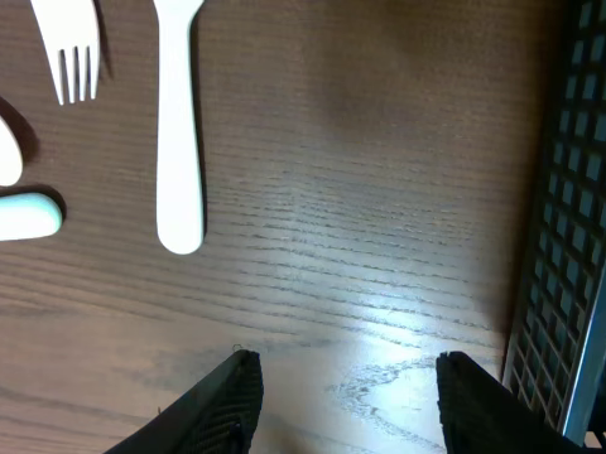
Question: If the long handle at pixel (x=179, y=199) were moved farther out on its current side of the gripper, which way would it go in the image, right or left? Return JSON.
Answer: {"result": "left"}

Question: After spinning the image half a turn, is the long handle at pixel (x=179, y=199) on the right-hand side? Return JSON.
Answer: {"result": "yes"}

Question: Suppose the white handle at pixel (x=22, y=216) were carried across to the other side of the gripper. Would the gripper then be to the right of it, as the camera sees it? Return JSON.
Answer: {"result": "no"}

